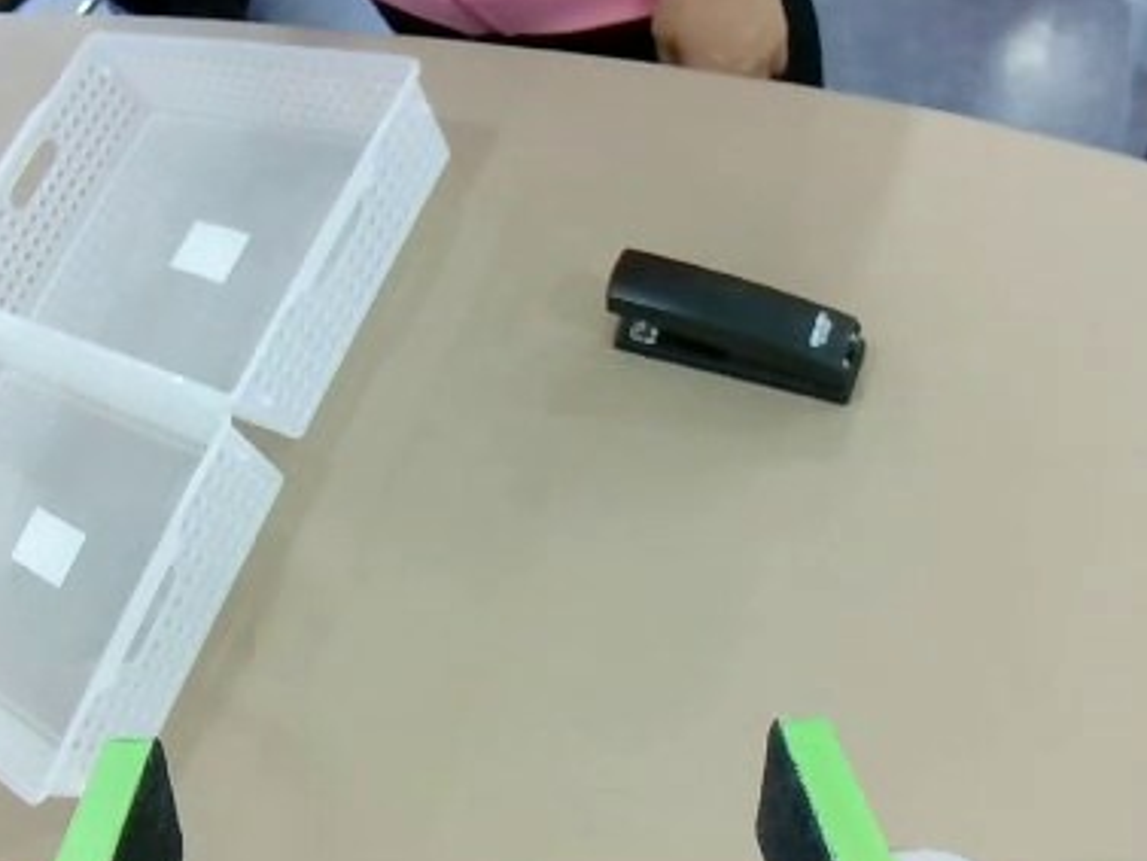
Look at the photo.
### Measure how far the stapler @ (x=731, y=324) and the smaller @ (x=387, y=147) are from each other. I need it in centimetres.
approximately 20.9 cm

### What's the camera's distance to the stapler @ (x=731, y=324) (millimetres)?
approximately 468 mm

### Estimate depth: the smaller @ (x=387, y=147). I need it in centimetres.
approximately 56.3 cm

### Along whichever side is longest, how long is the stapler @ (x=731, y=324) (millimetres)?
approximately 116 mm

